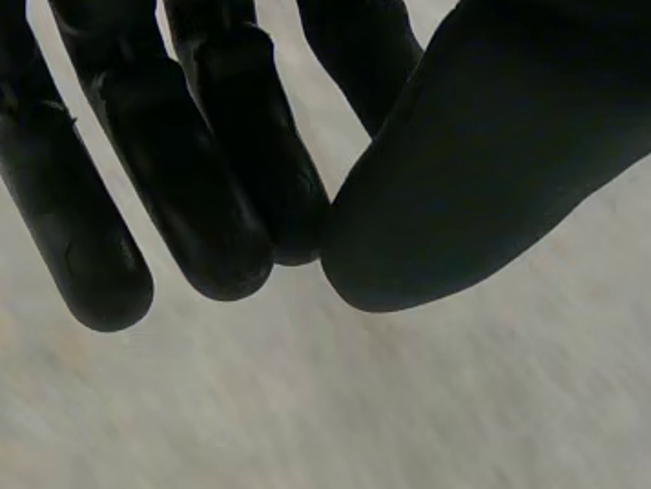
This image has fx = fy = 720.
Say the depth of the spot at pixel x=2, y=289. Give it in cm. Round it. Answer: 64 centimeters
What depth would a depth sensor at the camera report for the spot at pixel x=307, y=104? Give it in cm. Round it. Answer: 75 centimeters
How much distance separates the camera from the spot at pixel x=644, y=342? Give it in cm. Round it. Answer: 74 centimeters
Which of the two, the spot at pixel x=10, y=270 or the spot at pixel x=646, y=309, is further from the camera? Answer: the spot at pixel x=646, y=309
